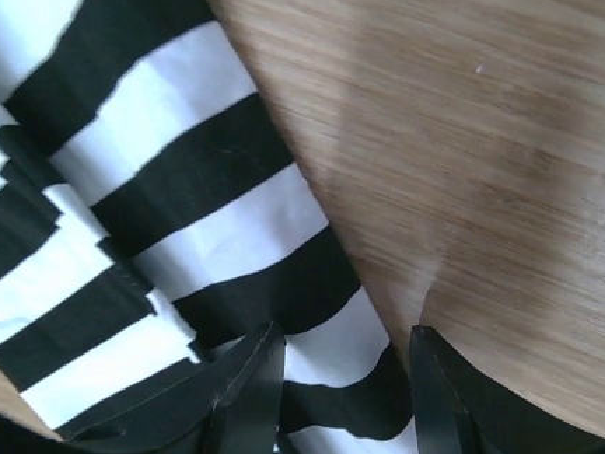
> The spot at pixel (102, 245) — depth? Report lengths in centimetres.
~15.5cm
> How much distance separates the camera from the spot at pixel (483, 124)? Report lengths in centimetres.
~11.9cm
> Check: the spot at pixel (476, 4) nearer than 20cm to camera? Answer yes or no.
yes
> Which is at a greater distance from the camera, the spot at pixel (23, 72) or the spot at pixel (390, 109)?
the spot at pixel (23, 72)
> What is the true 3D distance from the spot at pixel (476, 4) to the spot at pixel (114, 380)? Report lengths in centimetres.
~16.5cm
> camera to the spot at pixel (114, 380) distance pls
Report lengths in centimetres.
~19.5cm
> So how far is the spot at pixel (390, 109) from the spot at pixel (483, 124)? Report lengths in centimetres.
~2.1cm
